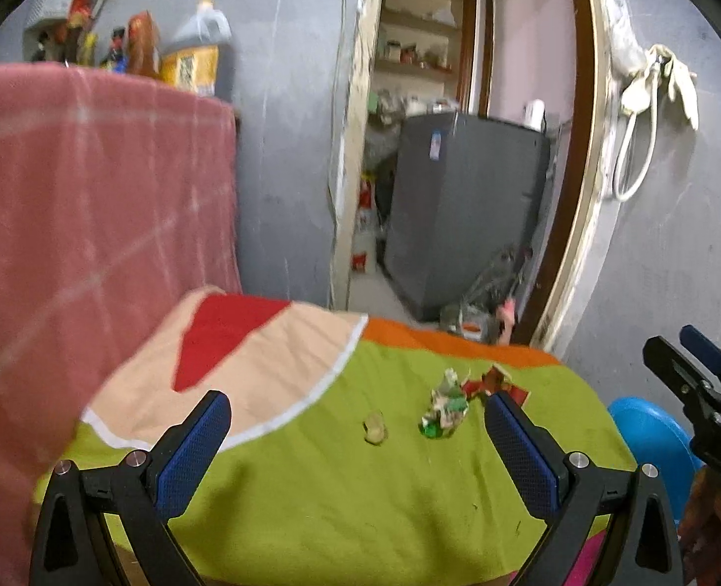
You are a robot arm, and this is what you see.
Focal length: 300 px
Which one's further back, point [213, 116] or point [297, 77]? point [297, 77]
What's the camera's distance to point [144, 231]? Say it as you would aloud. twenty-one centimetres
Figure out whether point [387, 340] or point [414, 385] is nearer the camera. point [414, 385]
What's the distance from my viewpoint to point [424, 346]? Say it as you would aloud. thirty centimetres
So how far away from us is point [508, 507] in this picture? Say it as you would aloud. fifteen centimetres
